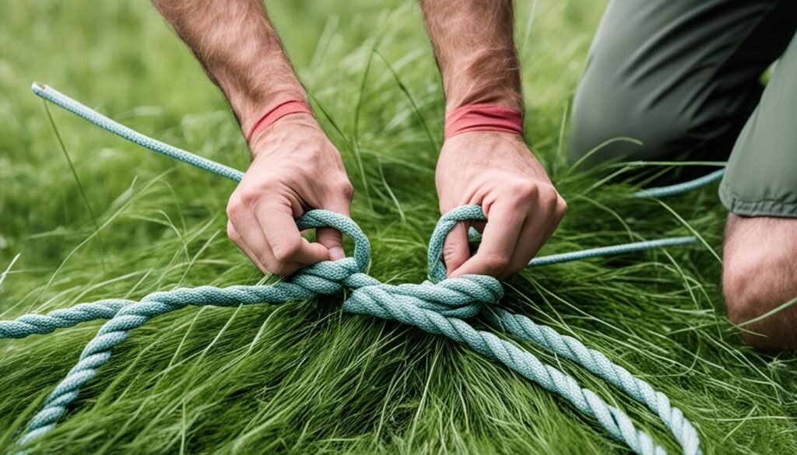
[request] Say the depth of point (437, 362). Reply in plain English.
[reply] That's 876 millimetres.
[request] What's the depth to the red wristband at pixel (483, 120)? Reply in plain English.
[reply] Approximately 925 millimetres.
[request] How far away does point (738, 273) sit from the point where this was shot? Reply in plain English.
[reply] Somewhere near 958 millimetres.
